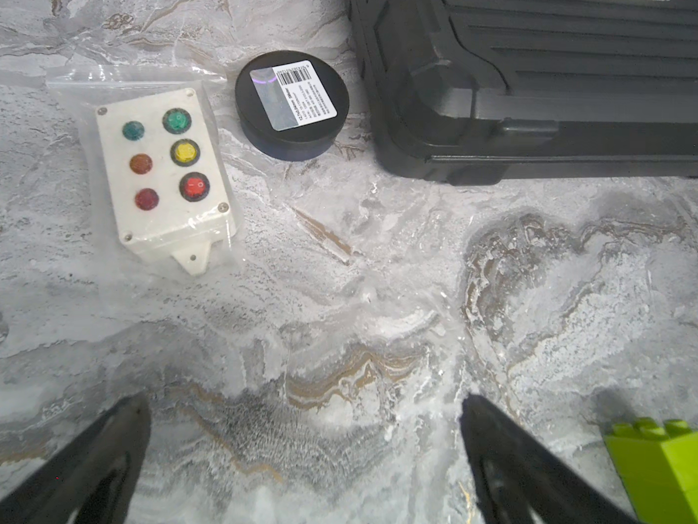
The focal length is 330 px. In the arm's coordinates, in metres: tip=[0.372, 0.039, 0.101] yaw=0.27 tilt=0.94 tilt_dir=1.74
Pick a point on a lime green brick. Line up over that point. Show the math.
Lime green brick: pixel (674, 457)
Going straight down, the gripper lands at: (282, 412)
Error right in the picture ≈ 0.190 m
Error up in the picture ≈ -0.019 m
Picture right, in the arm's axes = (cos(yaw), sin(yaw)) = (cos(0.27), sin(0.27)) = (0.964, 0.267)
Picture up, in the arm's axes = (-sin(yaw), cos(yaw)) = (-0.267, 0.964)
Move = error right * picture right + error up * picture up = 0.190 * (0.964, 0.267) + (-0.019) * (-0.267, 0.964) = (0.188, 0.032) m
New position = tip + move = (0.372, 0.039) + (0.188, 0.032) = (0.560, 0.071) m
Distance to move = sqrt(0.188^2 + 0.032^2) = 0.191 m
Lined up before moving (within 0.02 m)? 0.191 >= 0.02, so no
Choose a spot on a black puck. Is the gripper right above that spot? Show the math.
Black puck: pixel (290, 89)
Going straight down, the gripper lands at: (282, 412)
Error right in the picture ≈ -0.001 m
Error up in the picture ≈ 0.195 m
Picture right, in the arm's axes = (cos(yaw), sin(yaw)) = (cos(0.27), sin(0.27)) = (0.964, 0.267)
Picture up, in the arm's axes = (-sin(yaw), cos(yaw)) = (-0.267, 0.964)
Move = error right * picture right + error up * picture up = -0.001 * (0.964, 0.267) + 0.195 * (-0.267, 0.964) = (-0.053, 0.188) m
New position = tip + move = (0.372, 0.039) + (-0.053, 0.188) = (0.319, 0.227) m
Distance to move = sqrt((-0.053)^2 + 0.188^2) = 0.195 m
Lined up (within 0.02 m)? 0.195 >= 0.02, so no
